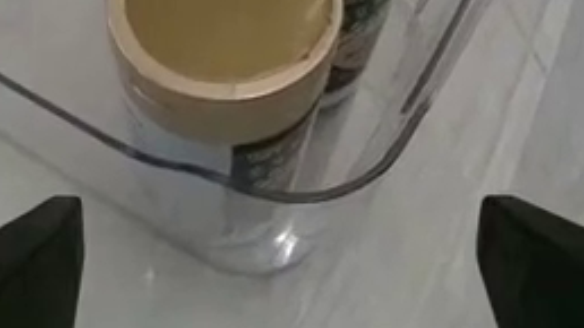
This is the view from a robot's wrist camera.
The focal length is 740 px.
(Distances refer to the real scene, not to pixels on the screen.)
The vector from the point at x=198, y=320 to the point at x=449, y=297 has a length of 0.090 metres.
The real-world distance between the point at x=193, y=12 and the point at x=30, y=44 is approximately 0.148 metres.
Of the point at x=198, y=320 and the point at x=256, y=41, the lower depth value goes to the point at x=256, y=41.
The segment joining the point at x=331, y=283 and the point at x=367, y=35 has a length of 0.090 metres.
Measured from the camera, the point at x=30, y=44 is 0.297 metres away.
The point at x=331, y=283 has a depth from the camera of 0.272 metres.
